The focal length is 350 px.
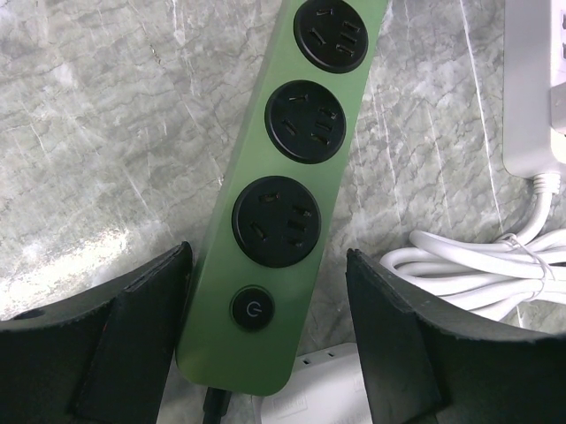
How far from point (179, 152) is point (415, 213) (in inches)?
5.14

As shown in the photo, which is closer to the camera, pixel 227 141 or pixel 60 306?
pixel 60 306

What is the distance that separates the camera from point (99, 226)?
0.474 ft

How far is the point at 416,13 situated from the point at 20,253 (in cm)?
24.6

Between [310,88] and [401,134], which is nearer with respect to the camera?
[310,88]

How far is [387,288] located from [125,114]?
13.1cm

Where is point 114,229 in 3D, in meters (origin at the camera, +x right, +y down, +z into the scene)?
(-0.071, 0.006, 0.146)

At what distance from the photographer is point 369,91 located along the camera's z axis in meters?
0.194

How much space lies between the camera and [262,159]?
0.140 metres

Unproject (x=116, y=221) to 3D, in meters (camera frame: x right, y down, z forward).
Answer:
(-0.070, 0.003, 0.147)

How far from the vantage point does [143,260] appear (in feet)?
0.487

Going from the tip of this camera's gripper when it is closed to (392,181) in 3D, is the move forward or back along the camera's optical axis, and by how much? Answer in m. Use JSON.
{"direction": "forward", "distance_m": 0.043}

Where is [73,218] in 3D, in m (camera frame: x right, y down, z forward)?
(-0.086, 0.002, 0.142)

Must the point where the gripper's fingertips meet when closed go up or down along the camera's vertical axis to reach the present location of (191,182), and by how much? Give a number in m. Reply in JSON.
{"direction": "up", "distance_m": 0.032}

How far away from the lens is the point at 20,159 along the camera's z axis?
13.8 cm

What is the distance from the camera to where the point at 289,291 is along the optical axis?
13.7cm

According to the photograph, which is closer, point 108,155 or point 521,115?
point 108,155

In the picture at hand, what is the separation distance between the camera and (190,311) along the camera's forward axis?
12.5 cm

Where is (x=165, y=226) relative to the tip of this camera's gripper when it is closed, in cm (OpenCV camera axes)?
(-4.5, -1.2, 0.3)

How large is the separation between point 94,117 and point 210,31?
7.0cm

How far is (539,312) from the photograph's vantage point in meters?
0.216

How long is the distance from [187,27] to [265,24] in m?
0.040

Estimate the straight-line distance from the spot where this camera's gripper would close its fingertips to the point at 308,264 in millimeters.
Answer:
19

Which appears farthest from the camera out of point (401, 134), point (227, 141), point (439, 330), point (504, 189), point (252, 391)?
point (504, 189)

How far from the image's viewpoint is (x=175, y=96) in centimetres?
16.0

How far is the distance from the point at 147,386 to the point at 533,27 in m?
0.284

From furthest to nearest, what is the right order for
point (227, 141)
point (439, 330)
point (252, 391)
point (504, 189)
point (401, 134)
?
point (504, 189) > point (401, 134) > point (227, 141) > point (252, 391) > point (439, 330)
